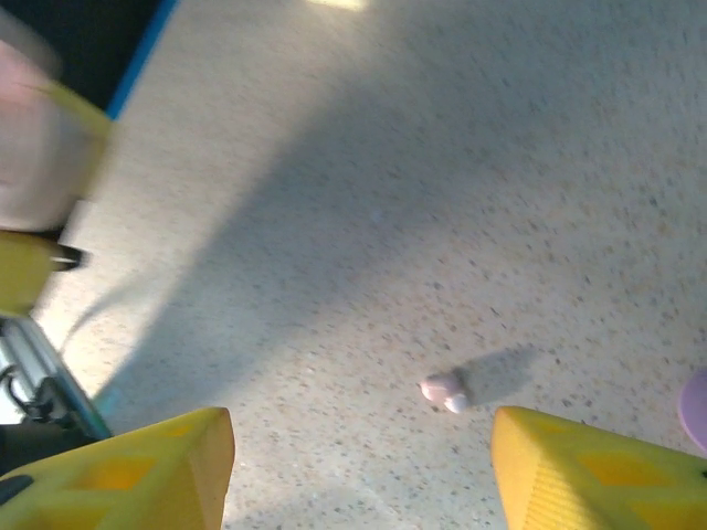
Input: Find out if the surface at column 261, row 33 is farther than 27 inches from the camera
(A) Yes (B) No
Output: B
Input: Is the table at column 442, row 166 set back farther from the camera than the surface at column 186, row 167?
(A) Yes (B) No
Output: B
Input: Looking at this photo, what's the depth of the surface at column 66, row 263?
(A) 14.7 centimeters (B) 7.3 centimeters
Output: A
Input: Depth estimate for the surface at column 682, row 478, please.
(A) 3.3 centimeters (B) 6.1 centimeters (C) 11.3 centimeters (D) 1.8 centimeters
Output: B
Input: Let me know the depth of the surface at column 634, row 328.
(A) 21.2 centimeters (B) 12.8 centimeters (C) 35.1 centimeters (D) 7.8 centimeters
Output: A
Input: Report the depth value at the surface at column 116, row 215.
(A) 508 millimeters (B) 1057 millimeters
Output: A
